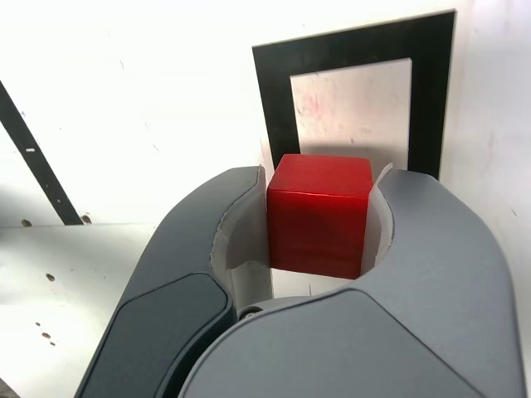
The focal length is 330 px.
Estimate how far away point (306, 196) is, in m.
0.115
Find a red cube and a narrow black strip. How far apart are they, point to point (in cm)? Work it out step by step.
Red cube: at (318, 194), depth ≈ 11.4 cm
Narrow black strip: at (13, 123), depth ≈ 22.7 cm
Difference in the image plane ≈ 20.3 cm
Depth difference = 22.7 − 11.4 = 11.3 cm
Straight-line distance = √(difference in the image plane² + depth difference²) = √(20.3² + 11.3²) = 23.2 cm
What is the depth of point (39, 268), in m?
0.314
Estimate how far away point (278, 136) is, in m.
0.195
